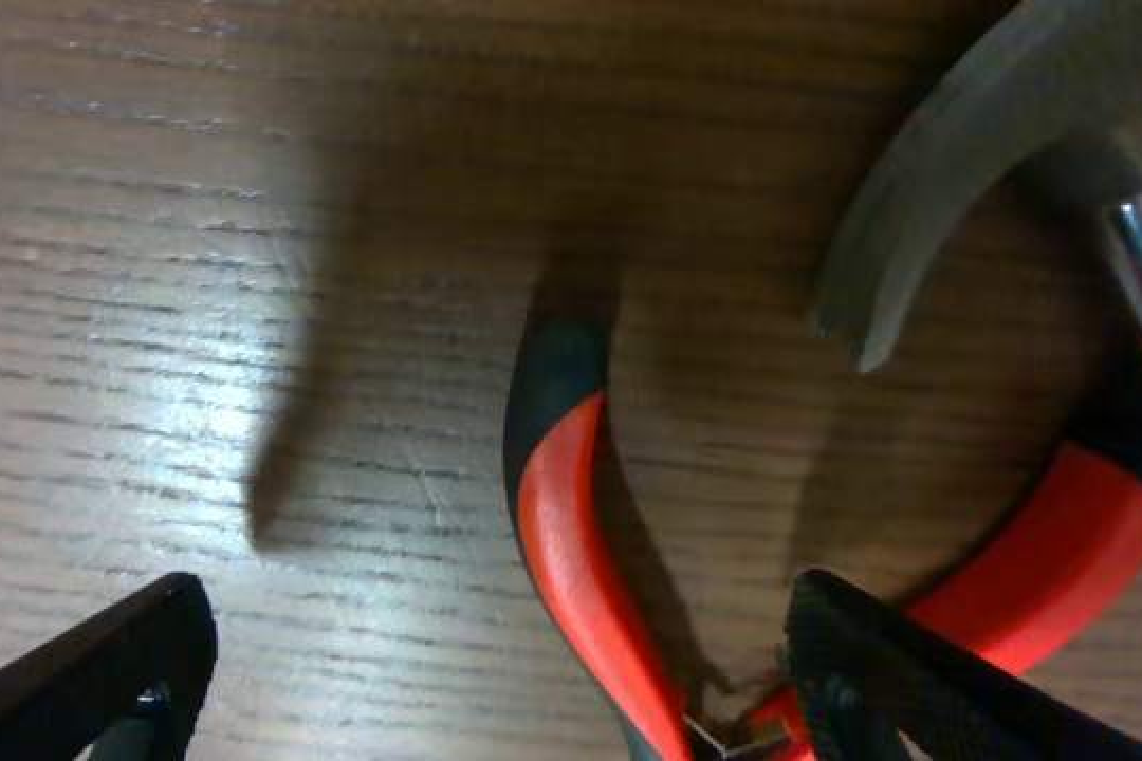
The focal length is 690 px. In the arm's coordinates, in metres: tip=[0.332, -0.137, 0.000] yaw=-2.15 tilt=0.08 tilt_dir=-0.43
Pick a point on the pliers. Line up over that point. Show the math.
Pliers: pixel (1064, 557)
Where the gripper would land: (486, 574)
Gap right in the image ≈ 0.078 m
Gap up in the image ≈ 0.013 m
Image right, in the arm's axes = (cos(yaw), sin(yaw)) = (cos(-2.15), sin(-2.15)) = (-0.547, -0.837)
Image up, in the arm's axes = (-sin(yaw), cos(yaw)) = (0.837, -0.547)
Move = gap right * image right + gap up * image up = 0.078 * (-0.547, -0.837) + 0.013 * (0.837, -0.547) = (-0.032, -0.072) m
Target = tip + move = (0.332, -0.137) + (-0.032, -0.072) = (0.300, -0.209) m
Length of the move = sqrt((-0.032)^2 + (-0.072)^2) = 0.079 m
Lined up already (within 0.02 m)? 0.079 >= 0.02, so no
